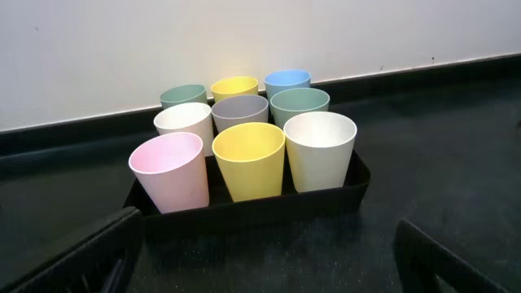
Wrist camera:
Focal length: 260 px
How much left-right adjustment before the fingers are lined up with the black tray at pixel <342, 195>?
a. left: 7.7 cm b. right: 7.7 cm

b

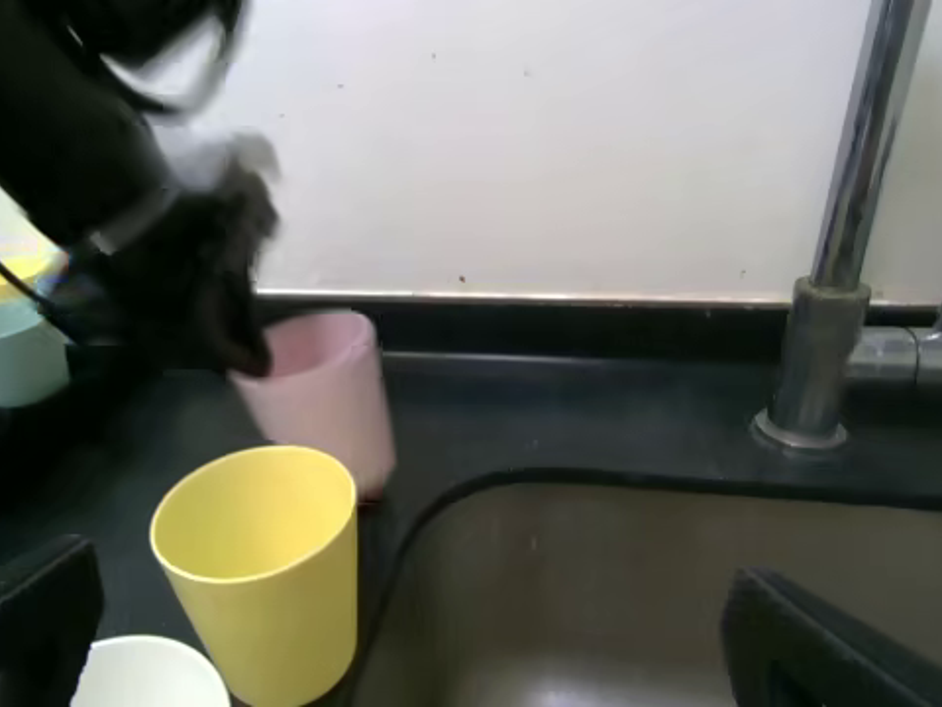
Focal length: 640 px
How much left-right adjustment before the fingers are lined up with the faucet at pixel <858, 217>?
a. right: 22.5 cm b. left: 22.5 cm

a

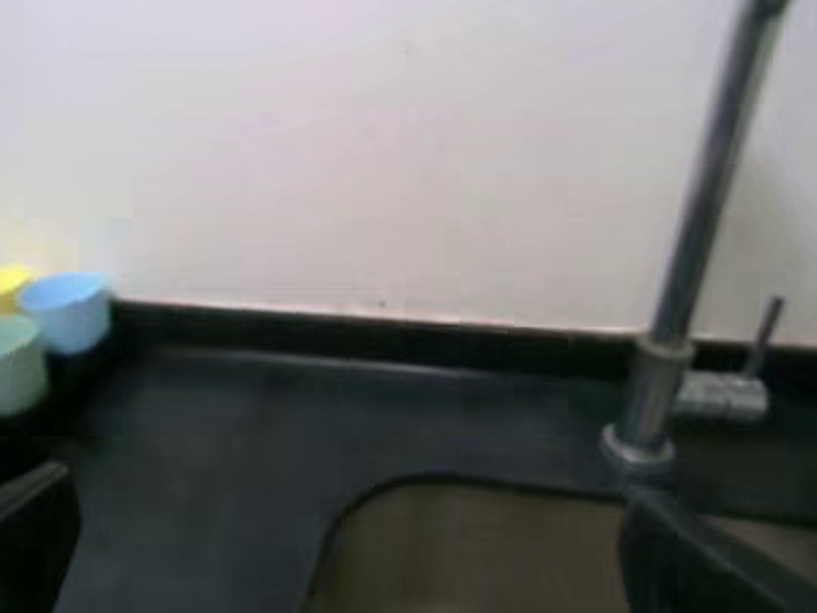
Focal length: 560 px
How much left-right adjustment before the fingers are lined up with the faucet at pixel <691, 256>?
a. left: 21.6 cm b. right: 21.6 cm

b

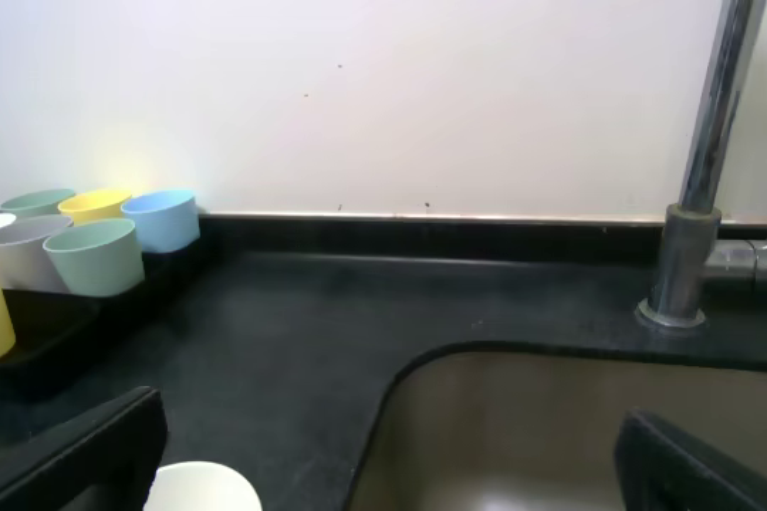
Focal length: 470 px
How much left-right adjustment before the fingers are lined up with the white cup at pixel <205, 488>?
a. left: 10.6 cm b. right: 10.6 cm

a

